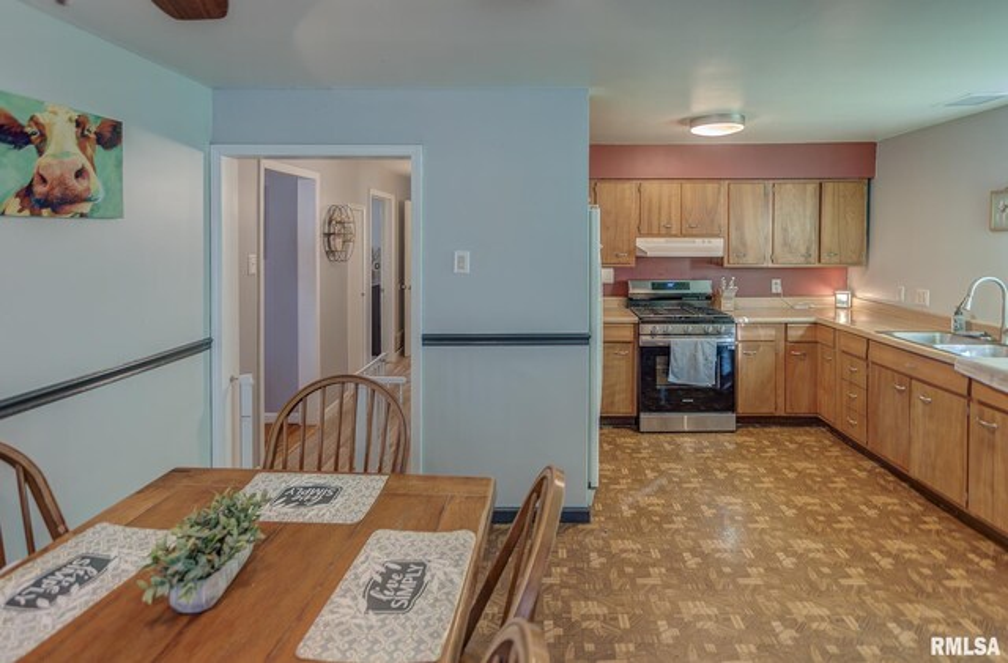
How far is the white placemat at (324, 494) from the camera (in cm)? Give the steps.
Endpoints: (243, 490), (380, 493)
Actual span ≈ 36.1 cm
Span in the image = √((380 − 243)² + (493 − 490)²) = 137 px
Focal length ≈ 650 px
Distance from the camera = focal length × actual span ÷ span in the image = 650 × 36.1 ÷ 137 = 171.3 cm
